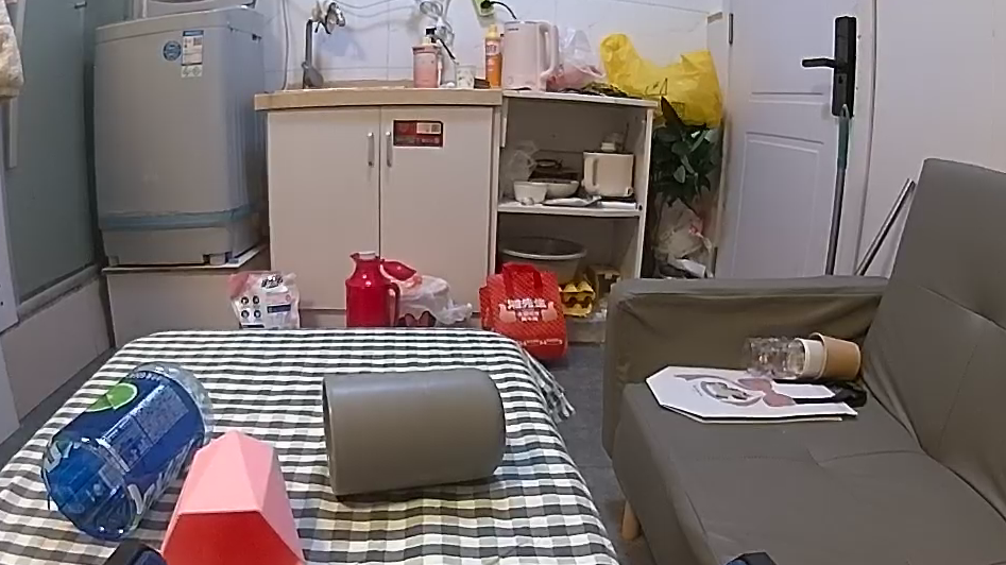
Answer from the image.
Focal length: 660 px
- Quick one: is the grey cup at (413, 432) under 20 cm wide?
- Yes
- Pick the farther one: the pink cup at (233, 536) or the blue bottle. Answer in a sentence.
- The blue bottle is deeper.
- What's the range from the camera to the grey cup at (413, 432)? Tell me briefly.
- 36 cm or so.
- Need to know how long the grey cup at (413, 432) is before moving on. Tell me briefly.
- around 10 cm
